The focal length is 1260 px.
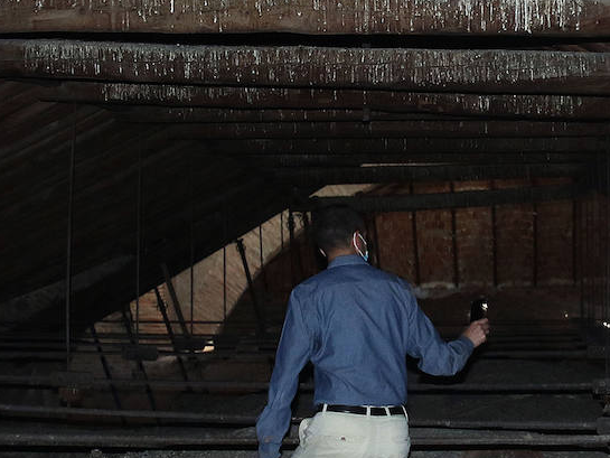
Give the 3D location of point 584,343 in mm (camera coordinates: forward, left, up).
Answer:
(10544, -2353, -958)

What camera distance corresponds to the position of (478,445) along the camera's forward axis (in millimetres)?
5609

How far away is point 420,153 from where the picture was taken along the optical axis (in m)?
10.8

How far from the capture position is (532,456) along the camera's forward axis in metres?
7.99

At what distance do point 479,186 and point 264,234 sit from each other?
287cm

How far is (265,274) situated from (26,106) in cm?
892

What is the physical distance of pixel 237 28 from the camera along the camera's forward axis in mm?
5659

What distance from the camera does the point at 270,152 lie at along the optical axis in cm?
1154

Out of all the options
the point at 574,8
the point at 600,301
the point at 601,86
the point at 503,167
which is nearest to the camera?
the point at 574,8

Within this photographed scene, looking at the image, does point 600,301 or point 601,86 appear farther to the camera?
point 600,301

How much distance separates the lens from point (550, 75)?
21.7 feet

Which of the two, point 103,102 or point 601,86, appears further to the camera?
point 103,102

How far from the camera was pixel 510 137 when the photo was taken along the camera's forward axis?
31.5 feet

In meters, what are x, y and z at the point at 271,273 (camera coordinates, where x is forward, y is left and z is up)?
(16.86, 0.44, -0.59)

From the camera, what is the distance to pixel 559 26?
5502 millimetres

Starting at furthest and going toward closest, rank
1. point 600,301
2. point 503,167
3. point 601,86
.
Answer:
point 600,301, point 503,167, point 601,86

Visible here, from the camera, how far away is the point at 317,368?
458 cm

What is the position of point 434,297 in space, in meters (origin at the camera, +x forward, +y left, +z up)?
(16.76, -1.73, -0.91)

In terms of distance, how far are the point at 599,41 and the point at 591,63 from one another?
27.1 inches

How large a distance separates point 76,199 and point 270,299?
699 cm

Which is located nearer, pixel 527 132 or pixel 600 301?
pixel 527 132

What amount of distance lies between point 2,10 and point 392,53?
2.09 m

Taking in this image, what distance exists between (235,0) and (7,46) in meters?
1.73
